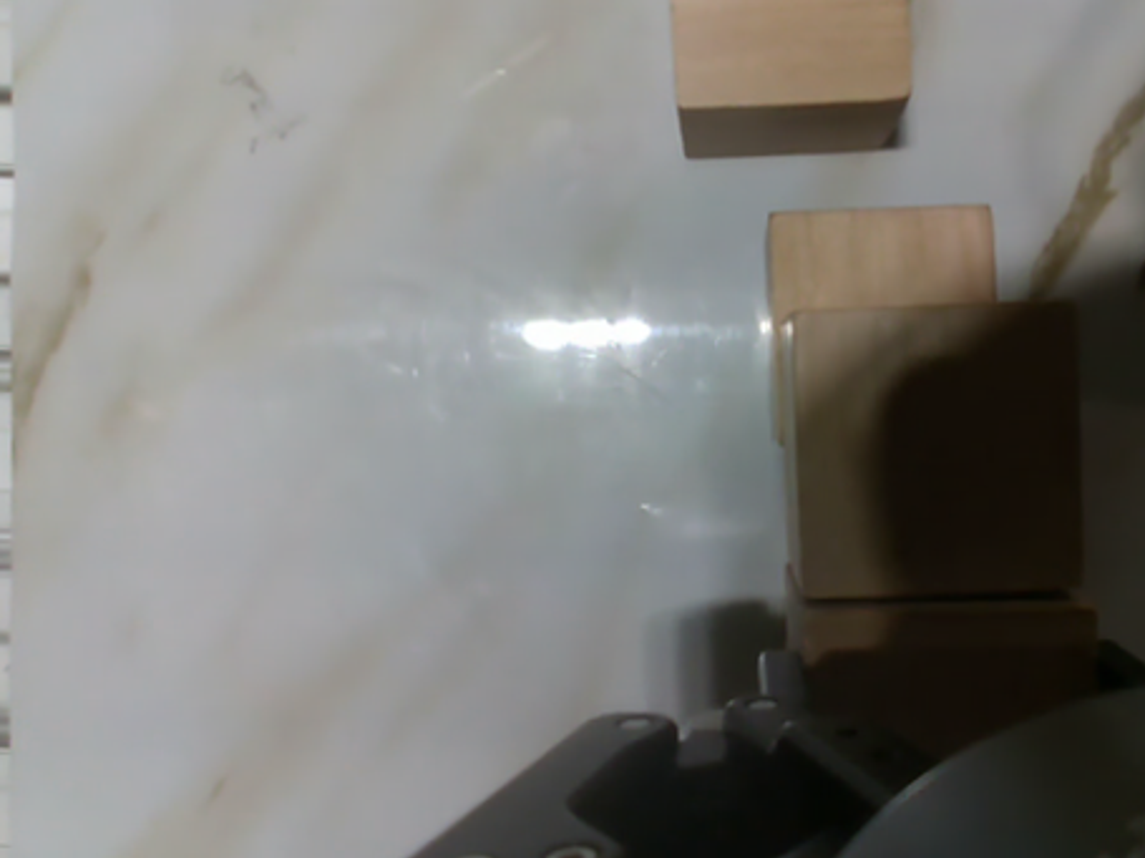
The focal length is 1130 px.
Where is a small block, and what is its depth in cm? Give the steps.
Location: (854, 257)
Endpoints: (767, 271), (993, 260)
Size in the image = sqrt((993 - 767)^2 + (271 - 260)^2) = 226 px
True size ≈ 4.8 cm
Depth = focal length * true size / size in the image = 1130 * 4.8 / 226 = 24.0 cm
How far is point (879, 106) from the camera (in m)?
0.247
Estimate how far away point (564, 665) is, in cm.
29.0
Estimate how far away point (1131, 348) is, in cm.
29.2
